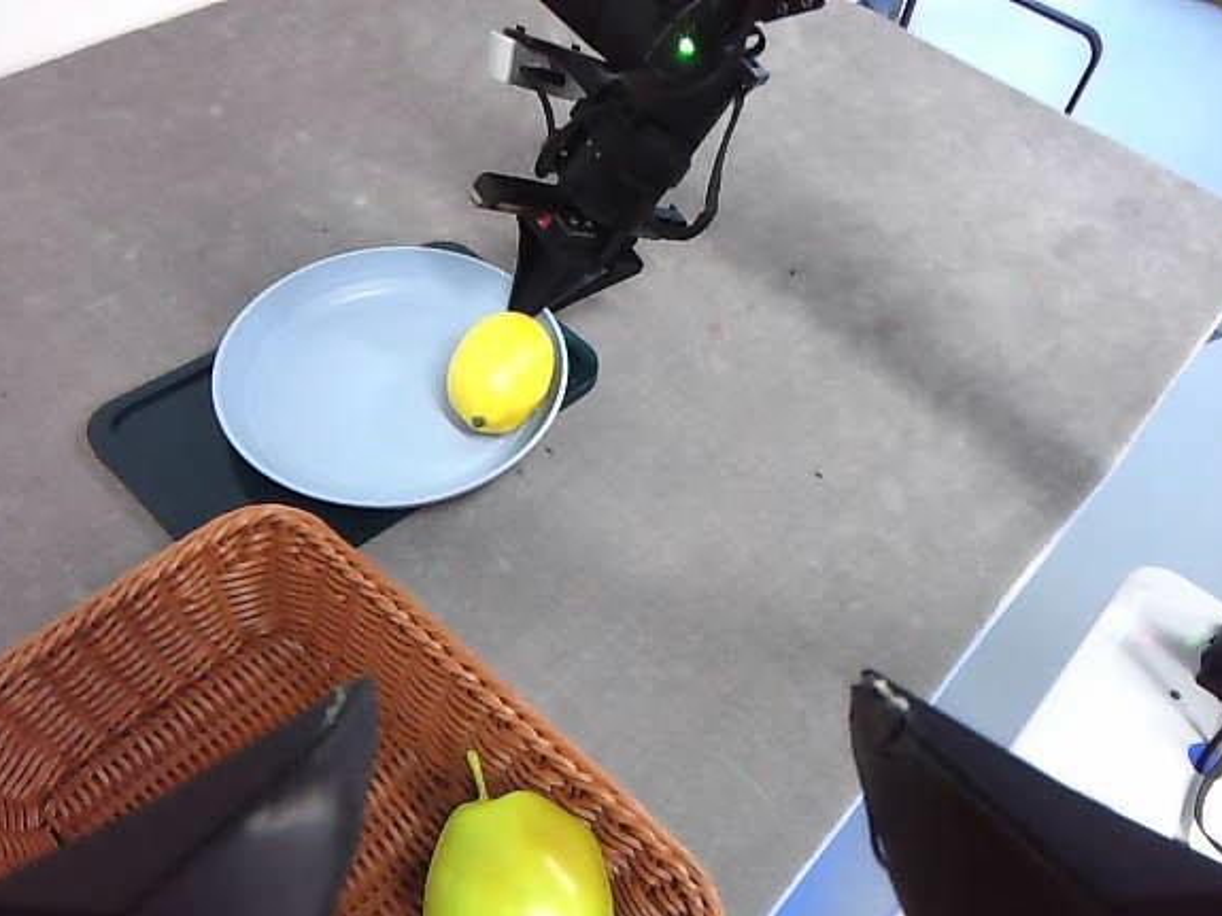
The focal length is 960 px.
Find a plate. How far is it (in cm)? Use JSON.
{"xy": [336, 383], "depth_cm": 58.8}
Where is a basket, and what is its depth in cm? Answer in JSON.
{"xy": [156, 681], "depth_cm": 44.5}
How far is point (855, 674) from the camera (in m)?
0.515
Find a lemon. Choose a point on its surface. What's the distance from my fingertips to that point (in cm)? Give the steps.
Where the fingertips would meet: at (616, 706), depth ≈ 13.3 cm
Lemon: at (500, 370), depth ≈ 54.5 cm
Forward = object depth − fingertip depth = 54.5 − 13.3 = 41.2 cm
Right of the fingertips ≈ -6.6 cm
Down from the fingertips ≈ -10.7 cm
Straight-line distance = √(forward² + right² + down²) = √(41.2² + (-6.6)² + (-10.7)²) = 43.1 cm
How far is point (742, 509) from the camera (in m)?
0.572
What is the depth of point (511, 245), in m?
0.690
